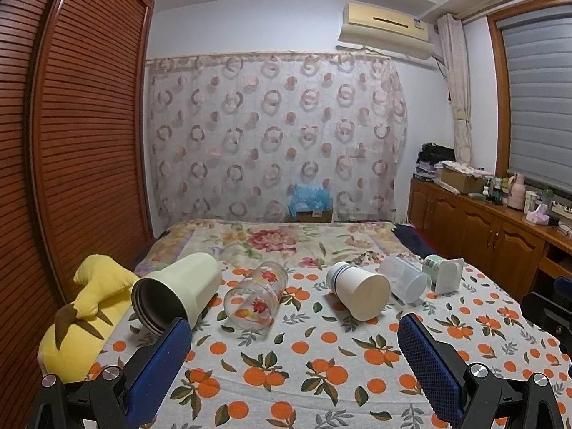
> If the aim is to nudge the yellow plush toy so it ends up further from the white paper cup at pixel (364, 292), should the gripper contact the yellow plush toy on its left or right side from the camera's perspective?
right
> To set a block down between the white paper cup and the yellow plush toy in the image, which side of the yellow plush toy should it go on, left or right?
right
